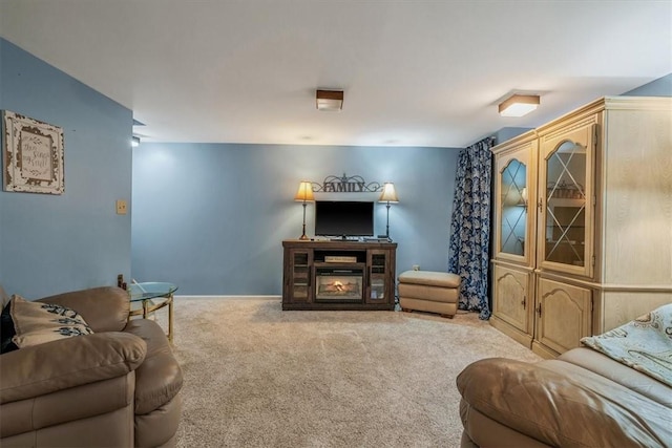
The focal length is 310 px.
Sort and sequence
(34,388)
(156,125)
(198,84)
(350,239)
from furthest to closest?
1. (350,239)
2. (156,125)
3. (198,84)
4. (34,388)

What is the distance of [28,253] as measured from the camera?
2.04 m

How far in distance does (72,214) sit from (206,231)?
2.20 m

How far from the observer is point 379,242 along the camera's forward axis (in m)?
4.12

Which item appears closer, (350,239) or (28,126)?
(28,126)

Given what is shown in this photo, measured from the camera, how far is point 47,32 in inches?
70.4

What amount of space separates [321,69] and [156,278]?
3917 mm

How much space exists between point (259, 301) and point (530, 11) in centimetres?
418

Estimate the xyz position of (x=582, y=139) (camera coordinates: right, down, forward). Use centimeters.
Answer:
(184, -64, 230)

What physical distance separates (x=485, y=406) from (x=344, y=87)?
232 cm

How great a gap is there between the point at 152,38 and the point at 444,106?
2.38 metres

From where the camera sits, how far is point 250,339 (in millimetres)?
3008

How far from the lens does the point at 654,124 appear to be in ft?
6.89

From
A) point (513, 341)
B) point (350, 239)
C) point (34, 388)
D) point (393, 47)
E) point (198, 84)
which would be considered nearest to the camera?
point (34, 388)

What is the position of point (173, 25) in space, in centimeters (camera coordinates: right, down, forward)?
(-91, -111, 172)

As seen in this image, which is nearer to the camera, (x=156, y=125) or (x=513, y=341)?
(x=513, y=341)

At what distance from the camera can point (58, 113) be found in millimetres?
2250

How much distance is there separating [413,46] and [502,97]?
1.22 m

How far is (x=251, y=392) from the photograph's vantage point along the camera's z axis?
6.78 ft

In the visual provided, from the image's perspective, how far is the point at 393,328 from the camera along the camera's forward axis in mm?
3385

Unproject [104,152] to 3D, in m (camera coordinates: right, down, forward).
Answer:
(-2.03, -0.63, 2.70)

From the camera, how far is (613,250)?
7.01 feet

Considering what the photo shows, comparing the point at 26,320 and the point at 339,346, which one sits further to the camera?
the point at 339,346
